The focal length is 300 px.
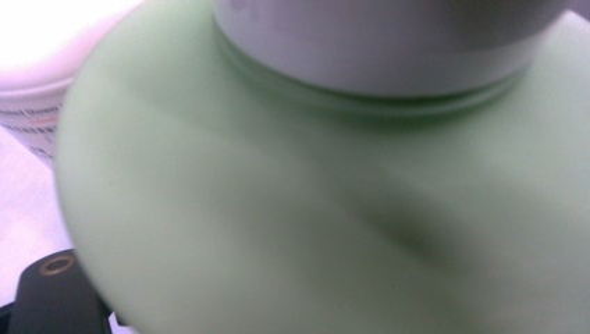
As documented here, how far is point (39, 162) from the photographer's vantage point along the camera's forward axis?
27.3 centimetres

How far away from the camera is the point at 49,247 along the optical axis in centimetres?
22.8

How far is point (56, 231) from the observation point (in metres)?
0.235

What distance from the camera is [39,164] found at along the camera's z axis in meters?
0.271

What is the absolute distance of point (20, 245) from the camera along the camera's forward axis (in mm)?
228

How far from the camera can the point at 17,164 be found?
271 millimetres

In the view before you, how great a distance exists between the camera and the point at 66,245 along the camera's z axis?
0.749 ft
